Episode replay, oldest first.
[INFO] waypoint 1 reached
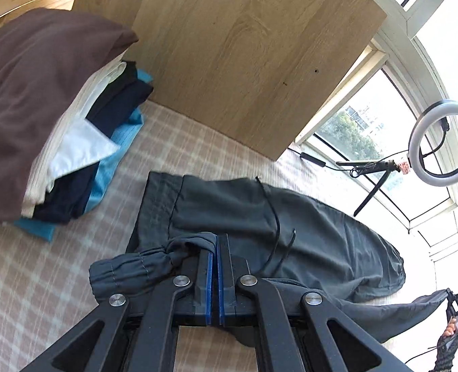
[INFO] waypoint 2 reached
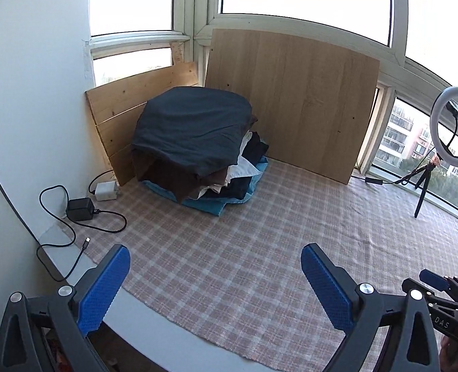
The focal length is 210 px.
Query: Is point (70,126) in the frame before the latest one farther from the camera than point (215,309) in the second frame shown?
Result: no
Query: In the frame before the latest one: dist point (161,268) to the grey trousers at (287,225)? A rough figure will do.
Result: 272 mm
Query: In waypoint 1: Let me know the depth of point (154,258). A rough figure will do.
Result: 105 mm
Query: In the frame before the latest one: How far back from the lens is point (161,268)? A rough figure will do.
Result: 103 mm
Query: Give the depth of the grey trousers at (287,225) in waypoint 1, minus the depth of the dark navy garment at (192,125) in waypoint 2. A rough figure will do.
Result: -76 mm
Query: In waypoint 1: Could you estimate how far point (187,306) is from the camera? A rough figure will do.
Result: 63 mm
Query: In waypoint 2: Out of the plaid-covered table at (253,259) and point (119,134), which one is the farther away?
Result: point (119,134)
